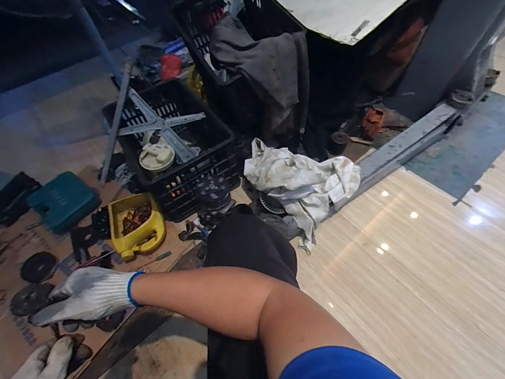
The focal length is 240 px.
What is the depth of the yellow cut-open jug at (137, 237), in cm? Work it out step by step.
Edges: (126, 197), (145, 254)
True size: about 21.8 cm
Size in pixels = sqrt((145 - 126)^2 + (254 - 197)^2) = 60 px
Distance from the camera = focal length * true size / size in pixels = 240 * 21.8 / 60 = 87.2 cm
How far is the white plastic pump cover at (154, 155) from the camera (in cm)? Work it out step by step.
Edges: (139, 157), (174, 157)
True size: about 12.4 cm
Size in pixels = 174 - 139 = 35 px
Distance from the camera = focal length * true size / size in pixels = 240 * 12.4 / 35 = 85.0 cm
